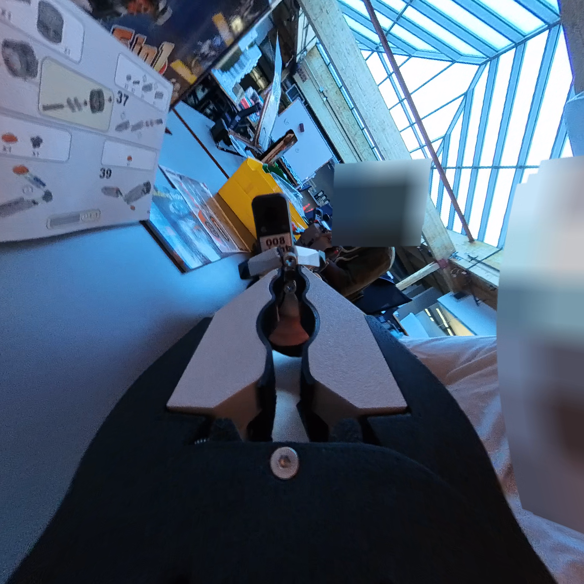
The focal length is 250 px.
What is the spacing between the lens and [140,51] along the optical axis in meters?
0.170

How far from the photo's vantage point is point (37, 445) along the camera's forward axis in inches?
4.31

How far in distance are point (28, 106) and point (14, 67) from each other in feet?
0.051

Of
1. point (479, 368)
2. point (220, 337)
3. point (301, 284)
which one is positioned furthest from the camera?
point (479, 368)

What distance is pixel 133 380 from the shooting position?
161 millimetres

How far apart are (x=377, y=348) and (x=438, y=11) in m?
7.330

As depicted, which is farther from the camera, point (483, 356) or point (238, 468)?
point (483, 356)

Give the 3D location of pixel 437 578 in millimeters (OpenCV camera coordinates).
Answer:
(22, 43, 37)

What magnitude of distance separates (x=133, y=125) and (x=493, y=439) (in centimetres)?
50.0

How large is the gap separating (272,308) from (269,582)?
0.248 feet

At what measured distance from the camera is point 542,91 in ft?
13.305

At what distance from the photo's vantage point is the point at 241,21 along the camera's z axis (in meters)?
0.211

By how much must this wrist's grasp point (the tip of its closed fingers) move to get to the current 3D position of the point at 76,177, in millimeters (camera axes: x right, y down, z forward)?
(-142, -62, 10)

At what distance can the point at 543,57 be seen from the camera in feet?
12.652

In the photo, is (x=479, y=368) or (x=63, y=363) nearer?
(x=63, y=363)

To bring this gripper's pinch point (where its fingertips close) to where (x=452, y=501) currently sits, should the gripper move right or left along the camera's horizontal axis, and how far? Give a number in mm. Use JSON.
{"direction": "right", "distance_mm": 30}

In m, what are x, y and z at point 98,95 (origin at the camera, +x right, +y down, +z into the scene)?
(-0.120, -0.122, 0.152)

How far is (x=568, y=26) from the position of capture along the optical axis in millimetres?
1633

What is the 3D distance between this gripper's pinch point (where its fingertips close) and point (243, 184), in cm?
44.6

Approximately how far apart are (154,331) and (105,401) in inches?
2.50

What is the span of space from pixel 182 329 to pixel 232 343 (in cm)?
16.1

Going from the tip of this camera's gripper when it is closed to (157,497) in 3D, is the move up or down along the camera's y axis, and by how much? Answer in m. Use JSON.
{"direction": "down", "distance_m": 0.053}

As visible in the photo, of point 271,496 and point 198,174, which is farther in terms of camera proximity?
point 198,174

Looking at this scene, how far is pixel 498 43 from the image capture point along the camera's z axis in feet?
14.209

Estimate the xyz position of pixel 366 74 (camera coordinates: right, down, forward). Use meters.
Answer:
(1.504, -4.396, 4.956)

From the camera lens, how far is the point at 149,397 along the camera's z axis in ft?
0.220

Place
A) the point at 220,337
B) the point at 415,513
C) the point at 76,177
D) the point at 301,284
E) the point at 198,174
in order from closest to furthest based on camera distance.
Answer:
the point at 415,513 → the point at 220,337 → the point at 301,284 → the point at 76,177 → the point at 198,174
